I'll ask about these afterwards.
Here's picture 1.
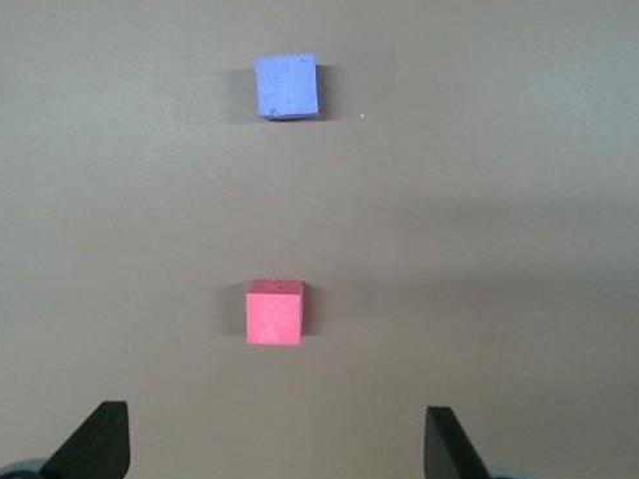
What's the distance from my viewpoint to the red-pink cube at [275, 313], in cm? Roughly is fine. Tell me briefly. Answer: Maybe 56 centimeters.
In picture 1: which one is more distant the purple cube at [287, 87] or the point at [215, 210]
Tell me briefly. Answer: Farther: the point at [215, 210]
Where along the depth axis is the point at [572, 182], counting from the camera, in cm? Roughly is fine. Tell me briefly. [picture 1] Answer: Around 59 centimeters.
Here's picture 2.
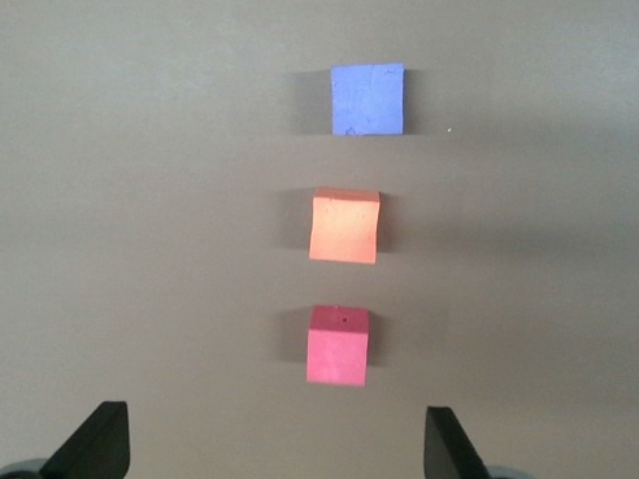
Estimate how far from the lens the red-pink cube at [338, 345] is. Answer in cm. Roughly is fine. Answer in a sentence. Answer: I'd say 50 centimeters.
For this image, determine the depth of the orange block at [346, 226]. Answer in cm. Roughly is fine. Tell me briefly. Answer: Approximately 47 centimeters.
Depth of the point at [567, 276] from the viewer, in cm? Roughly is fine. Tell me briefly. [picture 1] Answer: 61 centimeters, roughly.
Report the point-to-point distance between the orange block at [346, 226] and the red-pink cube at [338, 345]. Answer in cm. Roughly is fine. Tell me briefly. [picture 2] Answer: 12 centimeters
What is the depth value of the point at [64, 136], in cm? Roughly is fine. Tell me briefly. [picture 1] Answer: 58 centimeters, roughly.
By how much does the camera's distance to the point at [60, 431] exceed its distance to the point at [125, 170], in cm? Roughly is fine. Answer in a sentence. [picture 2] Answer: Depth difference is 10 centimeters.
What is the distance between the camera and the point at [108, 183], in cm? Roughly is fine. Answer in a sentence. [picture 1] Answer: I'd estimate 59 centimeters.
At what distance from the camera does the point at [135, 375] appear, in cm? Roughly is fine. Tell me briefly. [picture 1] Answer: Estimated at 64 centimeters.
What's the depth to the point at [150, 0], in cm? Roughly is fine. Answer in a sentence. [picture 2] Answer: That's 48 centimeters.
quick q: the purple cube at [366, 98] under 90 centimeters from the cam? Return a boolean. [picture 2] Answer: True
